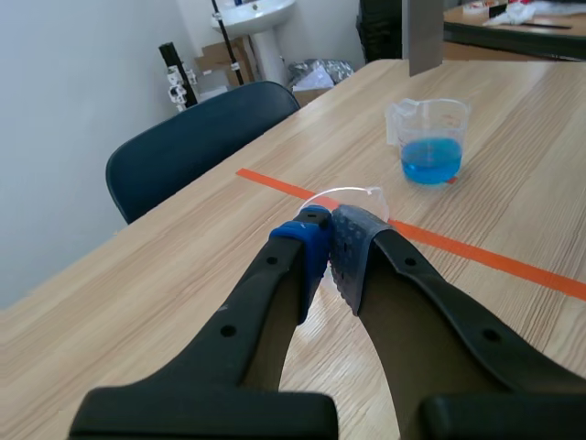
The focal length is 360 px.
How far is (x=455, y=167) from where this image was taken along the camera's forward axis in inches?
18.43

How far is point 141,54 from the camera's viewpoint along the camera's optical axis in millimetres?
2007

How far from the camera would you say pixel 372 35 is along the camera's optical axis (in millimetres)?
2316

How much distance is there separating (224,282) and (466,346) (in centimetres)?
40.3

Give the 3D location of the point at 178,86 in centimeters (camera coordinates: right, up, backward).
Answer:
(-59.1, 70.2, -179.5)

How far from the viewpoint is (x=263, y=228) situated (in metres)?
0.501

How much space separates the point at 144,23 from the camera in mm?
2052

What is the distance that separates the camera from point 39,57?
1524 mm

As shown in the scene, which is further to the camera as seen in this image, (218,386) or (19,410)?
(19,410)

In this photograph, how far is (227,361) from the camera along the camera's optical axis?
2.05 inches

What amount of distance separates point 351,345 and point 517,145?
15.38 inches

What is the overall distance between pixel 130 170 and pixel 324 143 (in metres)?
0.358

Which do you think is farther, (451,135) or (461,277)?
(451,135)

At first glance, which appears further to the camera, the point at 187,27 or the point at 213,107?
the point at 187,27

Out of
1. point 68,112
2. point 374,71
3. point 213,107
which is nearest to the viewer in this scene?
point 213,107

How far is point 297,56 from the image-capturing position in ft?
8.357

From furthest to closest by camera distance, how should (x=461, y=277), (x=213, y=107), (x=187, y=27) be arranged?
1. (x=187, y=27)
2. (x=213, y=107)
3. (x=461, y=277)

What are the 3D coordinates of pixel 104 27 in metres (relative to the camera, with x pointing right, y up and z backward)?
(-0.969, 1.012, -1.805)

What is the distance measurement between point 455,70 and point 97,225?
165.7cm

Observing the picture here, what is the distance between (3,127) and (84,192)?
0.391 metres

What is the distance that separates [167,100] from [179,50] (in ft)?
1.470

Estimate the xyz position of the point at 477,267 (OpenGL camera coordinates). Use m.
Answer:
(0.187, -0.042, -0.369)

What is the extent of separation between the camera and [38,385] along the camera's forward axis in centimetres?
38.3
